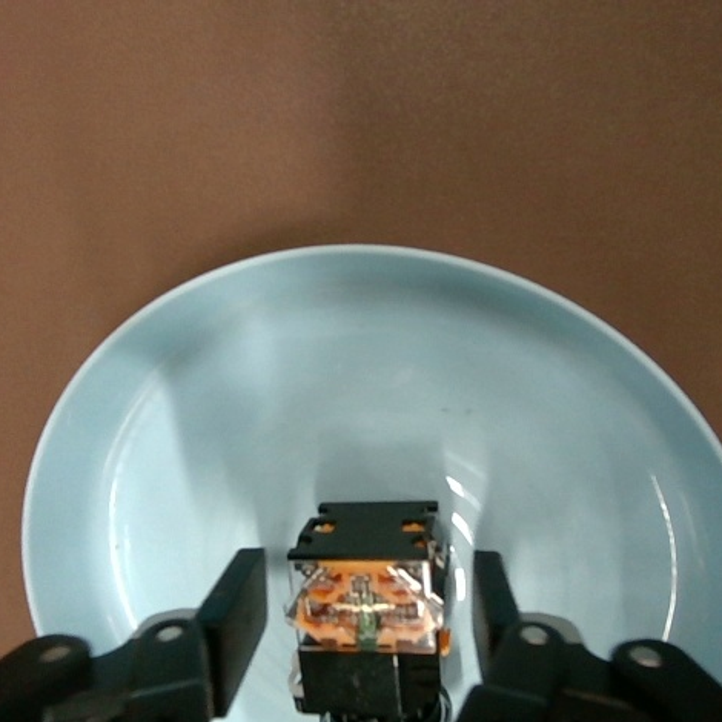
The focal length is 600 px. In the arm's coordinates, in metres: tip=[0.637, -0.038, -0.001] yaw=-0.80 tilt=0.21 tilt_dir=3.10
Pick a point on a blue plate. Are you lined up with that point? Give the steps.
Blue plate: at (139, 446)
Spot straight below the gripper: (366, 600)
Error right in the picture: about -0.059 m
Error up in the picture: about 0.045 m
Picture right, in the arm's axes = (cos(yaw), sin(yaw)) = (cos(-0.80), sin(-0.80)) = (0.697, -0.717)
Picture up, in the arm's axes = (-sin(yaw), cos(yaw)) = (0.717, 0.697)
Move = error right * picture right + error up * picture up = -0.059 * (0.697, -0.717) + 0.045 * (0.717, 0.697) = (-0.009, 0.074) m
Target = tip + move = (0.637, -0.038) + (-0.009, 0.074) = (0.628, 0.036) m
Length of the move = sqrt((-0.009)^2 + 0.074^2) = 0.075 m
Lined up (within 0.02 m)? 0.075 >= 0.02, so no
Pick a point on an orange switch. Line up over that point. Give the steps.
Orange switch: at (366, 599)
Spot straight below the gripper: (366, 600)
Error right in the picture: about 0.007 m
Error up in the picture: about 0.020 m
Picture right, in the arm's axes = (cos(yaw), sin(yaw)) = (cos(-0.80), sin(-0.80)) = (0.697, -0.717)
Picture up, in the arm's axes = (-sin(yaw), cos(yaw)) = (0.717, 0.697)
Move = error right * picture right + error up * picture up = 0.007 * (0.697, -0.717) + 0.020 * (0.717, 0.697) = (0.019, 0.009) m
Target = tip + move = (0.637, -0.038) + (0.019, 0.009) = (0.656, -0.029) m
Length of the move = sqrt(0.019^2 + 0.009^2) = 0.021 m
Lined up before the move (within 0.02 m)? 0.021 >= 0.02, so no
